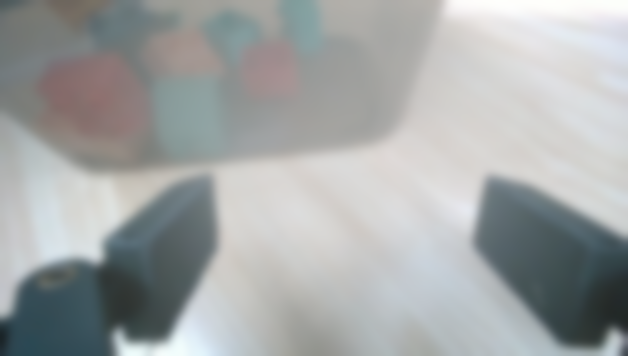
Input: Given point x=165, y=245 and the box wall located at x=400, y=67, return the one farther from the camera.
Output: the box wall located at x=400, y=67
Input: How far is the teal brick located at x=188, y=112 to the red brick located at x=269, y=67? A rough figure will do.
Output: ~5 cm
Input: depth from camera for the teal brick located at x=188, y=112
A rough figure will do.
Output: ~15 cm
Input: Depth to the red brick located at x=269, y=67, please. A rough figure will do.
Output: ~13 cm
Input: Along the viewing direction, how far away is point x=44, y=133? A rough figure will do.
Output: ~15 cm
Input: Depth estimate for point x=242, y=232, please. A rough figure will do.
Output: ~15 cm
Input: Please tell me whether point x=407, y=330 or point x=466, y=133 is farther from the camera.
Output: point x=466, y=133
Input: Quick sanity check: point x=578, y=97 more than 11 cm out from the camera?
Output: yes
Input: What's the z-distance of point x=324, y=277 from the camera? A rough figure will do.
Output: ~14 cm
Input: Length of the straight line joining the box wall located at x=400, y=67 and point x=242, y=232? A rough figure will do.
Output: ~10 cm
